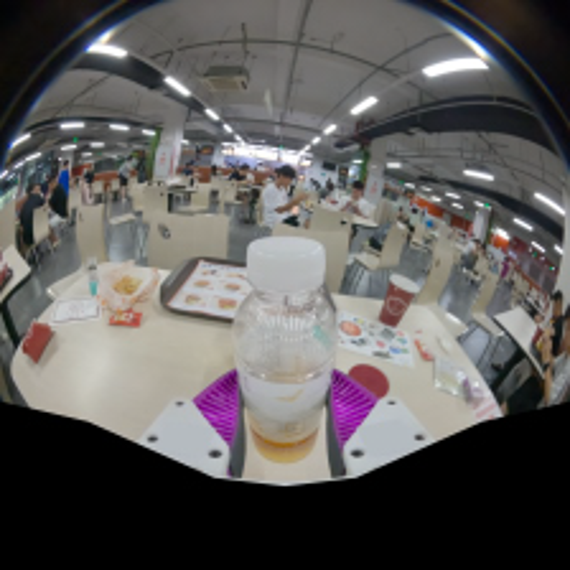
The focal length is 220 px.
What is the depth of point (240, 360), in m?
0.101
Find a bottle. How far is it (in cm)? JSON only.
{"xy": [286, 332], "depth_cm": 9.3}
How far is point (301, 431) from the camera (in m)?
0.118
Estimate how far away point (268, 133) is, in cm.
647.2
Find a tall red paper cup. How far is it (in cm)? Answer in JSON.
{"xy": [400, 293], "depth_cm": 50.9}
